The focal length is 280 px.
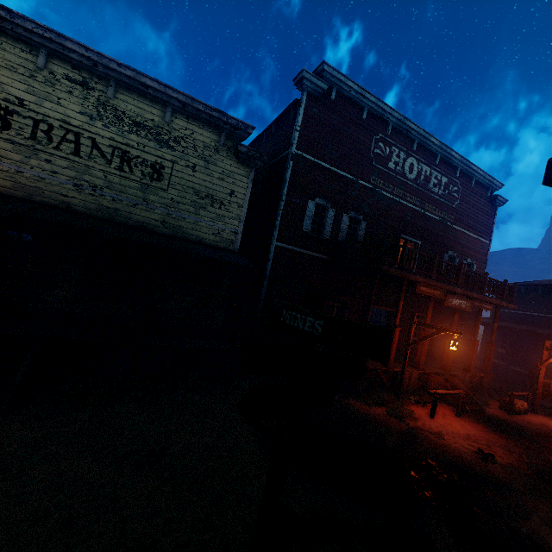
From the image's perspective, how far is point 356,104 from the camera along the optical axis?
12930 millimetres

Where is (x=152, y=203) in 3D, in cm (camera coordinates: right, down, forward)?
(-417, -242, 929)

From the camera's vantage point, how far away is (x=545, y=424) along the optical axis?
11320mm

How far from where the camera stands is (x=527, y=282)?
873 inches

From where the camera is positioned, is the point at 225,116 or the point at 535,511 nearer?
the point at 535,511

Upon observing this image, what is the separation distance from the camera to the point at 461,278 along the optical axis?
12.3 meters

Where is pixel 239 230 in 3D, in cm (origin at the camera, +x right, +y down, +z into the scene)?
(-142, -175, 1069)

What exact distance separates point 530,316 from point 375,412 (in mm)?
19458

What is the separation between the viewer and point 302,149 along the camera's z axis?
38.8 ft

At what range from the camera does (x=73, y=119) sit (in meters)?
8.20

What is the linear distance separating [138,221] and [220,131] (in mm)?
4411

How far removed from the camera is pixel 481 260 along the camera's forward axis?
728 inches

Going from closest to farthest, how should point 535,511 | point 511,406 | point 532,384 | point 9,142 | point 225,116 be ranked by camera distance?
point 535,511 < point 9,142 < point 225,116 < point 511,406 < point 532,384

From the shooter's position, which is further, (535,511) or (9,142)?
(9,142)

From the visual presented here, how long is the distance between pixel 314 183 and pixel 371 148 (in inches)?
153

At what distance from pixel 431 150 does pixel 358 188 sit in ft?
19.3

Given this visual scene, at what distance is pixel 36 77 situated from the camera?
7750 millimetres

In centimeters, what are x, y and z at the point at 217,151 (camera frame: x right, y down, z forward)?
(-214, -457, 1012)

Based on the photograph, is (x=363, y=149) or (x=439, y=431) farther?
(x=363, y=149)

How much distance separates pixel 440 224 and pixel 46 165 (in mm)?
18329

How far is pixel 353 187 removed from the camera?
13.2 metres

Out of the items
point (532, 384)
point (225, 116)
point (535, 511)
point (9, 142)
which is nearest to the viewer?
point (535, 511)

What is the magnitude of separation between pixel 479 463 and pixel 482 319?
20124 mm
